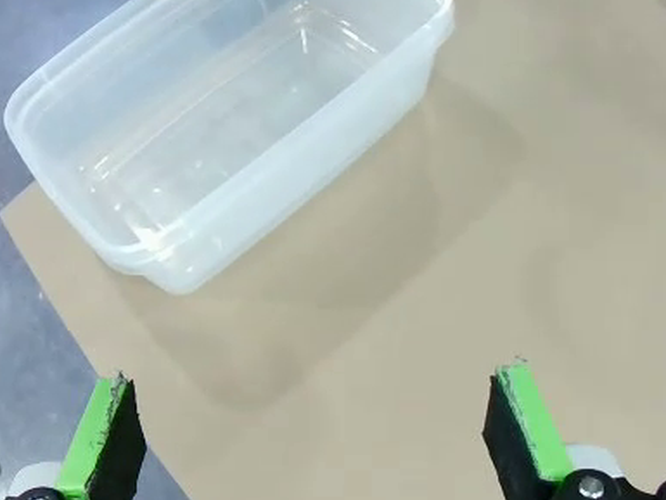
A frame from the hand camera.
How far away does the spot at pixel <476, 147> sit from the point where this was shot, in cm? 52.6 cm.
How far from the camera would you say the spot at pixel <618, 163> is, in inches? 20.0 in.
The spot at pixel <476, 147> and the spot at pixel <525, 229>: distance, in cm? 8.6 cm.
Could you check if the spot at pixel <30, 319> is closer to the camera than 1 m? No.
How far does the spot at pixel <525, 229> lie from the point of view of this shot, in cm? 48.8 cm.
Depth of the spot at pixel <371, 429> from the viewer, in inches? 17.0 in.
